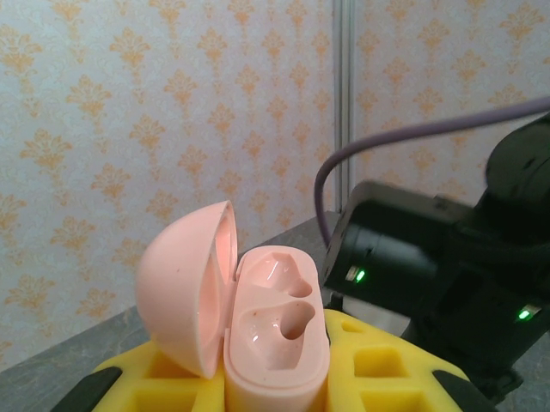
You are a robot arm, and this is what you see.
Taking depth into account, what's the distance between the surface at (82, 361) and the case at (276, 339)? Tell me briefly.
Estimated: 20.6 in.
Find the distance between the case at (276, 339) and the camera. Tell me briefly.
Close to 2.7 in.
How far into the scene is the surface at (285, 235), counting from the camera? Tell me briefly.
That's 31.1 in.
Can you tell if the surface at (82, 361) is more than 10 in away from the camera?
Yes.
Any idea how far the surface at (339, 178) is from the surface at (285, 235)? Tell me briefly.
9.0 in
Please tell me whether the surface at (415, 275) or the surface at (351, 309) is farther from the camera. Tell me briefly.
The surface at (351, 309), I'd say.
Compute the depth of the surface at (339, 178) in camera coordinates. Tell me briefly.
Estimated at 35.1 in.
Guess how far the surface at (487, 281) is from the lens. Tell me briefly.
Roughly 6.8 in.
